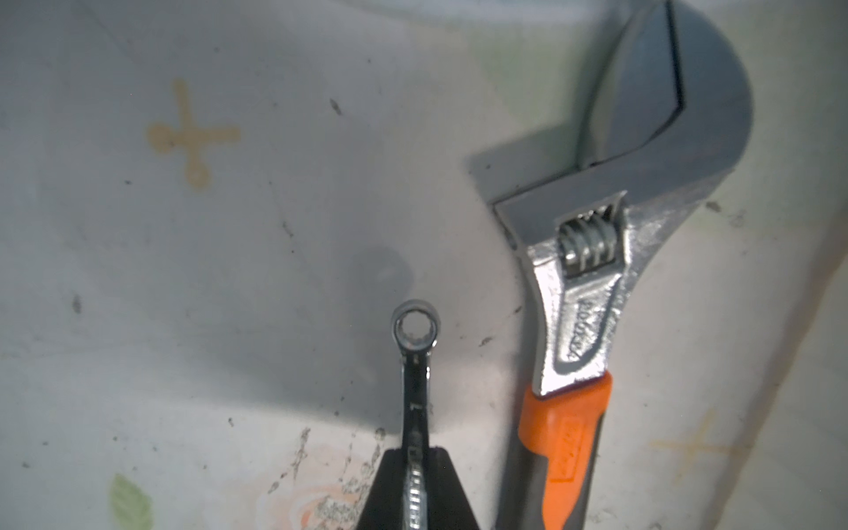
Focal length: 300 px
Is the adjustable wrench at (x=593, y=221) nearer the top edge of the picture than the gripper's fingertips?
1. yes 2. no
1

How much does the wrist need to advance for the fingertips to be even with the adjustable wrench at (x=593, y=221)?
0.4 in

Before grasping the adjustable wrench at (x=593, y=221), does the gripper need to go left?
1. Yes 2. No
2

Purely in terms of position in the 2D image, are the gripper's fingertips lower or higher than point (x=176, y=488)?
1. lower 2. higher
2

